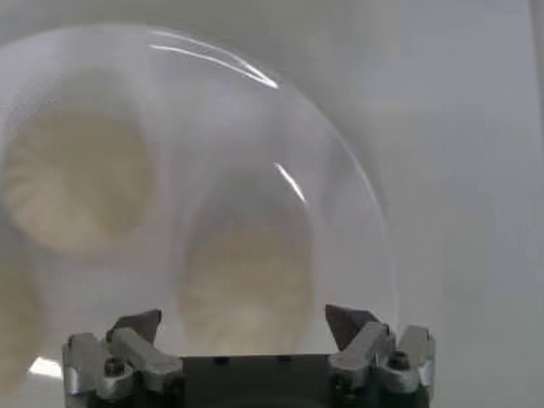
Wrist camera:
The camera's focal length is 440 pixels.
distance camera to the surface at (281,382): 0.148 meters
depth of the surface at (70,219): 0.250 meters
true distance the surface at (404,89) to the surface at (314,69): 0.068 meters
